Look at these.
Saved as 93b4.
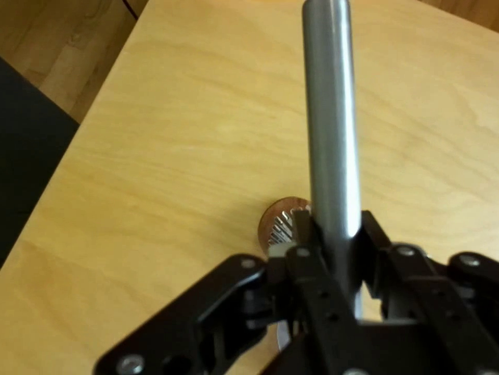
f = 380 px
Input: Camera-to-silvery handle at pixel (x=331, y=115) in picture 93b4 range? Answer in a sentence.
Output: The silvery handle at pixel (x=331, y=115) in picture 93b4 sits about 0.141 metres away.
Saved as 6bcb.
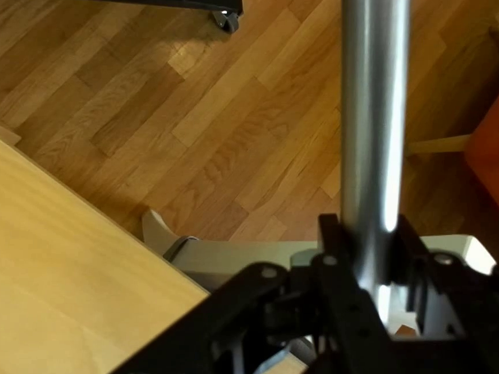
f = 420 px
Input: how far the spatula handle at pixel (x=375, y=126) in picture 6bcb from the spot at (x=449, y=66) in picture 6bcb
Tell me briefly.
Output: Roughly 1.415 metres.
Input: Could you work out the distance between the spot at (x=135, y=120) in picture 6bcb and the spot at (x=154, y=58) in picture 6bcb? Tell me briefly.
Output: It's about 0.150 metres.
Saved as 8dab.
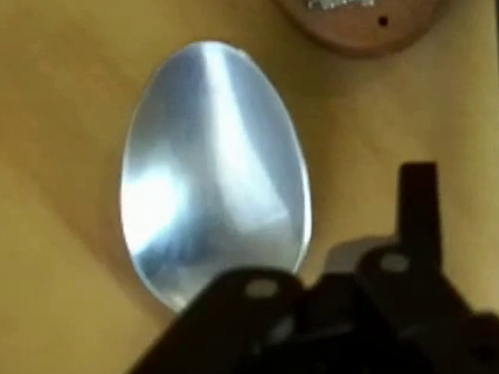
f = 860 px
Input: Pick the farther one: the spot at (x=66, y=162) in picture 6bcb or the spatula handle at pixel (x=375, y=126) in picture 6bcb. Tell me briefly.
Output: The spot at (x=66, y=162) in picture 6bcb sits farther back.
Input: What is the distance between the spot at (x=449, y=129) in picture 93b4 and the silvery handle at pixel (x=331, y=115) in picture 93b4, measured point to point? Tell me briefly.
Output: roughly 0.208 metres
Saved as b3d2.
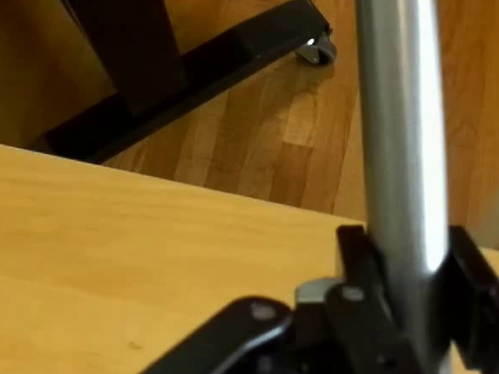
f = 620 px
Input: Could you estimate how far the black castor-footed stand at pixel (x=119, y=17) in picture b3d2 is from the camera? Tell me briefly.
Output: That's 0.733 metres.
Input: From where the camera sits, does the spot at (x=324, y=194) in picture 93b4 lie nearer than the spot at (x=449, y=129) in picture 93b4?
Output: Yes.
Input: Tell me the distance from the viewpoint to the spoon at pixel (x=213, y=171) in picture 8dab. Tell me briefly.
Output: Close to 0.197 metres.
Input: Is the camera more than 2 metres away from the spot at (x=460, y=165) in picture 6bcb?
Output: No.
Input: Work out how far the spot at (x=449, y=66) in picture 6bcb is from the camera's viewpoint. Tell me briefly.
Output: 1.347 metres, roughly.
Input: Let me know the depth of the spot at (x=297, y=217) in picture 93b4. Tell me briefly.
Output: It's roughly 0.159 metres from the lens.
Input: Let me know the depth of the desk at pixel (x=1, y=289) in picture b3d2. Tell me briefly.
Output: I'd say 0.294 metres.
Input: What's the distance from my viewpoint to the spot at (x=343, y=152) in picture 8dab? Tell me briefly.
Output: Roughly 0.205 metres.
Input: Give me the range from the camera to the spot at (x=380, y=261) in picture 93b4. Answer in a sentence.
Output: The camera is 0.131 metres from the spot at (x=380, y=261) in picture 93b4.
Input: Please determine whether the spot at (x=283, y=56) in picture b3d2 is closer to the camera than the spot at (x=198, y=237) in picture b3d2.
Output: No.
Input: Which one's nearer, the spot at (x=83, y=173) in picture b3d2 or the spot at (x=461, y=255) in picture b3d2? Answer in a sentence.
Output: The spot at (x=461, y=255) in picture b3d2 is closer to the camera.
